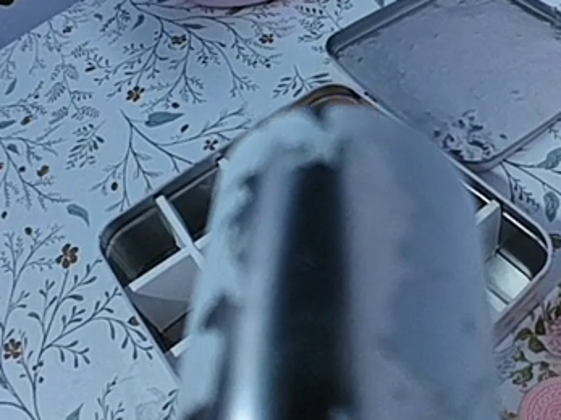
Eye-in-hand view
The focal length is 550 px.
Which is the far one, pixel <398, 105> or pixel <526, 202>? Return JSON. Answer: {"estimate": "pixel <398, 105>"}
Which is the far one, pixel <94, 201> or pixel <42, 415>? Return JSON. Answer: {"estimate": "pixel <94, 201>"}
Which is the far one, pixel <133, 304> or pixel <67, 306>? Return JSON. Answer: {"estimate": "pixel <67, 306>"}
Give the depth of pixel <173, 289> relative to the camera. Report lengths in cm. Return JSON. Answer: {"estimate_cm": 29.7}
From pixel <42, 415>, how far is pixel <398, 105>, in cm? Return JSON. Answer: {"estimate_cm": 32.0}
If I drew a straight line from pixel <526, 202> to pixel <94, 201>, how long would it be, in cm? Return JSON. Answer: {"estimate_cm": 30.2}
